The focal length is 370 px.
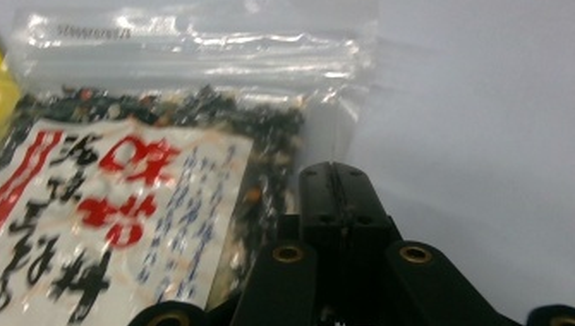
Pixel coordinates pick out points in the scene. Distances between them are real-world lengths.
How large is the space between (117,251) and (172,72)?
0.354ft

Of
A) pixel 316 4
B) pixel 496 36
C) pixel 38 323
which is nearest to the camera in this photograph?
pixel 38 323

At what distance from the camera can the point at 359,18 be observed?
0.665 ft

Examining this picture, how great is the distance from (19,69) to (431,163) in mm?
216

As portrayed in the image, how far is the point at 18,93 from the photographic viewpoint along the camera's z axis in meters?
0.19

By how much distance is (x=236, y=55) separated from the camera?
0.654 feet

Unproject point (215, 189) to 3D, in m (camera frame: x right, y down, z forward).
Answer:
(-0.026, 0.010, 0.135)

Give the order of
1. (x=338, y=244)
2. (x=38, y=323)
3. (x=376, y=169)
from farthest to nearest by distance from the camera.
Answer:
(x=376, y=169) → (x=38, y=323) → (x=338, y=244)

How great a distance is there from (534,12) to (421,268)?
18.7 cm

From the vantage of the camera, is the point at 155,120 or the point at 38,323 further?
the point at 155,120

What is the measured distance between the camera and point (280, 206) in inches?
5.35

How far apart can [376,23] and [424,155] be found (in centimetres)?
8.4

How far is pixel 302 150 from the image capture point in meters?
0.16

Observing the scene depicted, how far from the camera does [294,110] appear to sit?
0.544ft

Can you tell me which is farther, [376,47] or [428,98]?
[376,47]

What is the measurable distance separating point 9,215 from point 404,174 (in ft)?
0.49

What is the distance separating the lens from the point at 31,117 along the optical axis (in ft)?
0.56

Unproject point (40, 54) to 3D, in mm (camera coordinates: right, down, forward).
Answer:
(-135, -60, 208)

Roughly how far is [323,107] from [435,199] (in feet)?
0.21

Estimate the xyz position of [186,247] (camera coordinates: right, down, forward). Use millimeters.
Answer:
(-33, 28, 121)

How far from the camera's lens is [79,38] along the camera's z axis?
0.677 feet

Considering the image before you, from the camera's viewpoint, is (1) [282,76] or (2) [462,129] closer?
(2) [462,129]

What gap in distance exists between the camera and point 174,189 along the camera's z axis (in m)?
0.14
